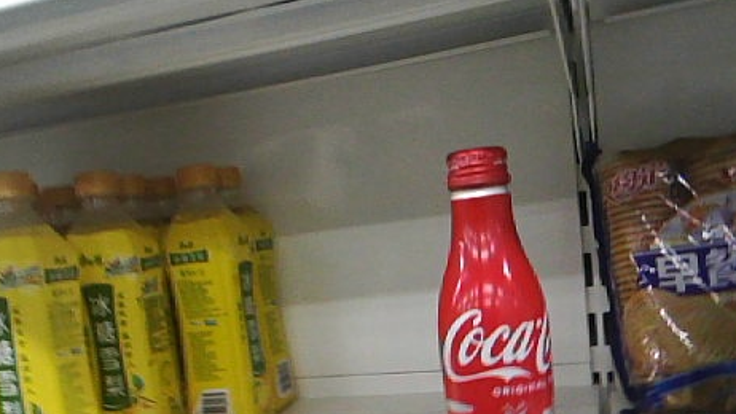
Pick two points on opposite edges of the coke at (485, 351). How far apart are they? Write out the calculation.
True span ≈ 5.0 cm
Endpoints: (440, 355), (550, 346)
Apparent span = sqrt((550 - 440)^2 + (355 - 346)^2) = 110 px
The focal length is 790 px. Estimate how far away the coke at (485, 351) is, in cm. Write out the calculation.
Distance = focal length * true span / apparent span = 790 * 5.0 / 110 = 35.9 cm
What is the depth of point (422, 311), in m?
0.685
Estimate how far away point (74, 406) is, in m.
0.513
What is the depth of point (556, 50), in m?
0.620
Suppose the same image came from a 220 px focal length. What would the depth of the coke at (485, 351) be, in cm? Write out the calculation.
Distance = focal length * true span / apparent span = 220 * 5.0 / 110 = 10.0 cm
